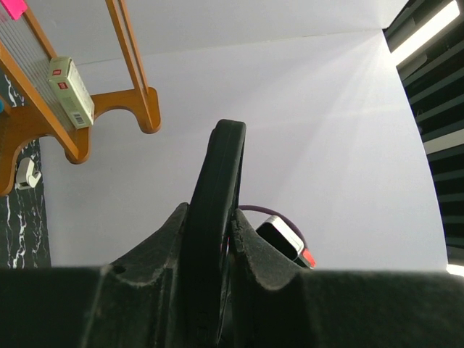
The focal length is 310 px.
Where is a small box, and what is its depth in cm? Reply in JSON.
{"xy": [69, 90], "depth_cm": 49.3}
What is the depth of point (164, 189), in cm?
78.5
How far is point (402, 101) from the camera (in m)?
0.83
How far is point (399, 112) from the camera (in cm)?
82.3
